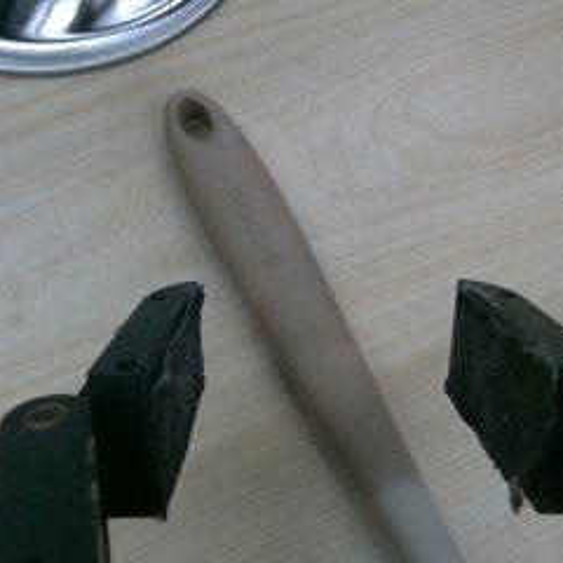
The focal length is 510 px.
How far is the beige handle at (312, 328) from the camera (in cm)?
14.2
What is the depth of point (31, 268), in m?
0.14
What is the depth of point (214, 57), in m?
0.16
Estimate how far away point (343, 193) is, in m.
0.16
